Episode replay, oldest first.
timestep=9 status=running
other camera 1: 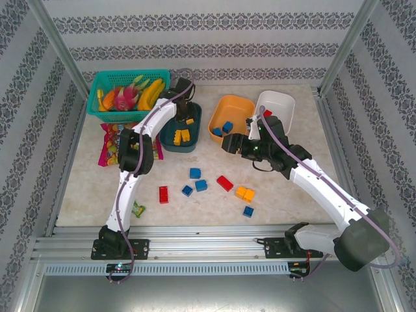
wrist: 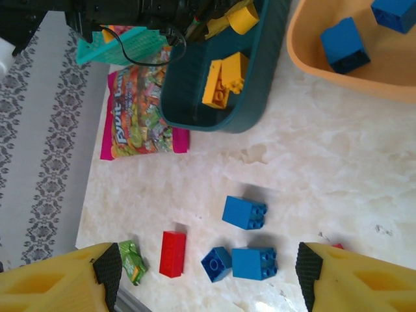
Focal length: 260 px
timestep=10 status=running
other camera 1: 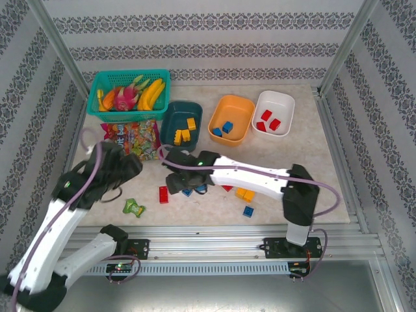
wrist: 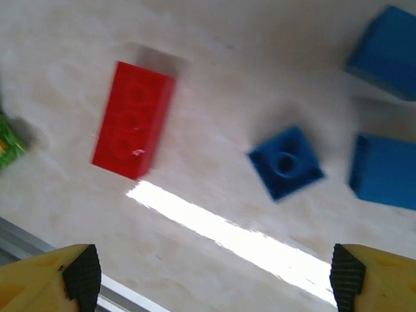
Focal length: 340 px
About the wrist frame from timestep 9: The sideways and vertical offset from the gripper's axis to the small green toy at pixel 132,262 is 13.5 cm to the left and 29.1 cm down.
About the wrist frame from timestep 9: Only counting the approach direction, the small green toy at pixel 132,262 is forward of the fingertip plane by 26.0 cm.
